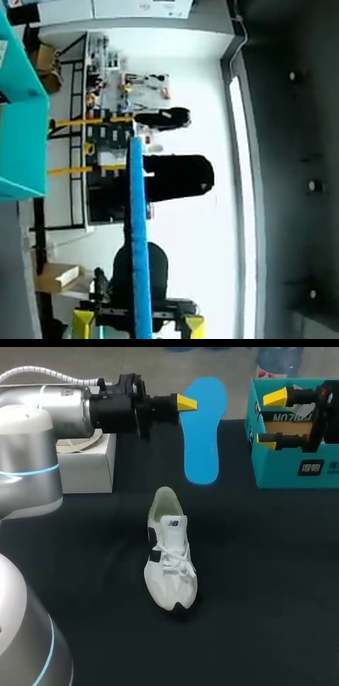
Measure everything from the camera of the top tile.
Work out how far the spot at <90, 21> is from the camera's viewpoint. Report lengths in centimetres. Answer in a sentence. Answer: The estimated depth of the spot at <90, 21> from the camera is 293.8 cm.
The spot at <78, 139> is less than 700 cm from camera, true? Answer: Yes.
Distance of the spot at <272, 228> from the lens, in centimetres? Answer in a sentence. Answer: The spot at <272, 228> lies at roughly 306.4 cm from the camera.
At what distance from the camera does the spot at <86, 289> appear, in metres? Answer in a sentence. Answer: The z-distance from the camera to the spot at <86, 289> is 2.487 m.
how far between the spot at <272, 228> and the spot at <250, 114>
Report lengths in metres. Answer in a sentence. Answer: The Euclidean distance from the spot at <272, 228> to the spot at <250, 114> measures 1.372 m.
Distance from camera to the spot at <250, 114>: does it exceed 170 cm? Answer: Yes.
